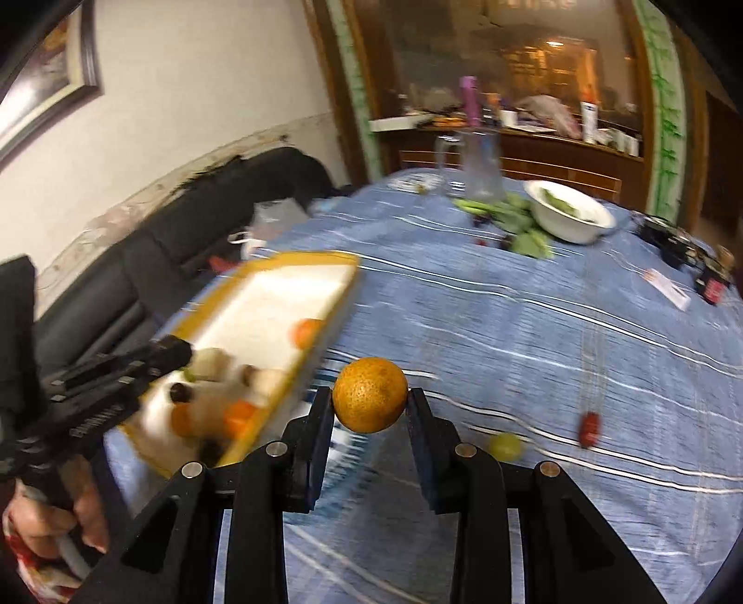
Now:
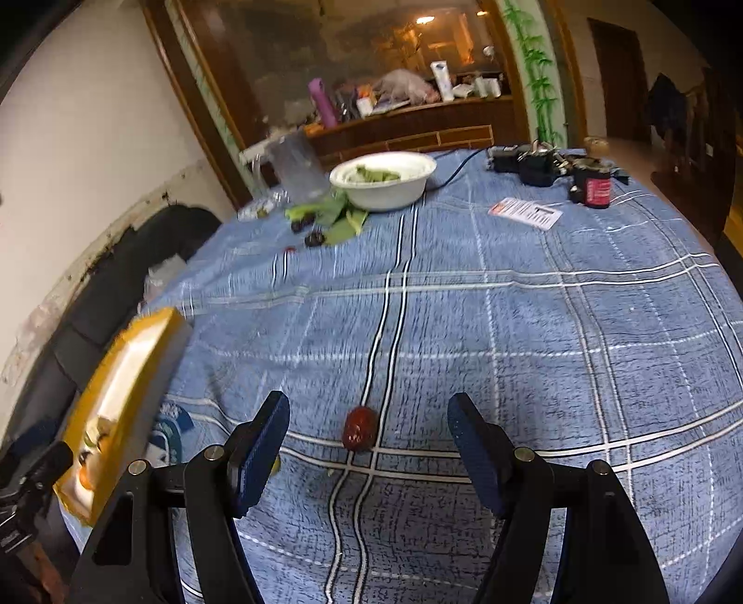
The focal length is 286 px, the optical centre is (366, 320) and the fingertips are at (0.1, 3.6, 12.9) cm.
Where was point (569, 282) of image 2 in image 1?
[694, 358]
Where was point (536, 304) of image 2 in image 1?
[678, 368]
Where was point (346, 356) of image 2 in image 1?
[564, 366]
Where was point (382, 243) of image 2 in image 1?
[573, 272]
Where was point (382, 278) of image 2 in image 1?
[580, 306]
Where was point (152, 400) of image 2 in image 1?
[318, 352]
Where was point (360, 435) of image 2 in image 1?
[595, 437]
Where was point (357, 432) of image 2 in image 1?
[594, 435]
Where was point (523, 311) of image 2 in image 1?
[672, 370]
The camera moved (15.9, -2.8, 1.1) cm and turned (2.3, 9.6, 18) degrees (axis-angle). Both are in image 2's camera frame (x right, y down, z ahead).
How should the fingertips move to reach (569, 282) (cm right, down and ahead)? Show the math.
Same point in image 1: (694, 358)
Lens distortion: too large to triangulate
Depth by eye ≈ 19.7 cm
Right of the camera ≈ 17.2 cm
Down from the camera ≈ -3.3 cm
Offset = (right, down, depth) − fingertips = (17.2, -3.3, 19.7) − (0.1, 3.6, 12.9) = (17.1, -6.9, 6.8) cm
Between the fingers? no
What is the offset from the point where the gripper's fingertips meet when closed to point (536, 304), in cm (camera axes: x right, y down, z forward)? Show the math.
Same point in image 1: (678, 368)
Lens distortion: too large to triangulate
Depth by eye ≈ 19.4 cm
Right of the camera ≈ 13.1 cm
Down from the camera ≈ -1.3 cm
Offset = (right, down, depth) − fingertips = (13.1, -1.3, 19.4) − (0.1, 3.6, 12.9) = (13.0, -4.9, 6.5) cm
Between the fingers? no
